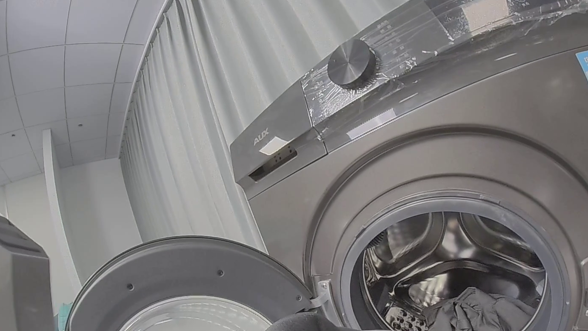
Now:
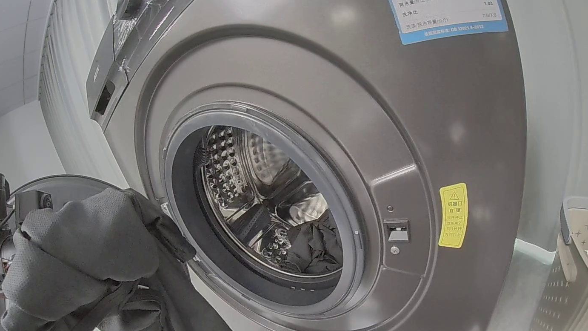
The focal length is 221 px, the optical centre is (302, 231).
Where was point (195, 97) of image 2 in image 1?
[426, 182]
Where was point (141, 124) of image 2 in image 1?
[327, 198]
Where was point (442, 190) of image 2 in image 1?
out of view
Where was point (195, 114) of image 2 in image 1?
[424, 198]
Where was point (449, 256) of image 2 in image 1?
out of view
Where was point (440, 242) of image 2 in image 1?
out of view
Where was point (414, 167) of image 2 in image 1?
out of view
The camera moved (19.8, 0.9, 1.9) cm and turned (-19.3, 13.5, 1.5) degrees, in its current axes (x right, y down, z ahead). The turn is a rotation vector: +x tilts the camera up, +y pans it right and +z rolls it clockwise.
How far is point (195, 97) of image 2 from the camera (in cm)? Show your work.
Match in image 1: (426, 182)
Lens distortion: too large to triangulate
Depth by eye: about 20.0 cm
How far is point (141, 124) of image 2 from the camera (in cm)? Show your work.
Match in image 1: (327, 198)
Lens distortion: too large to triangulate
Depth by eye: about 26.0 cm
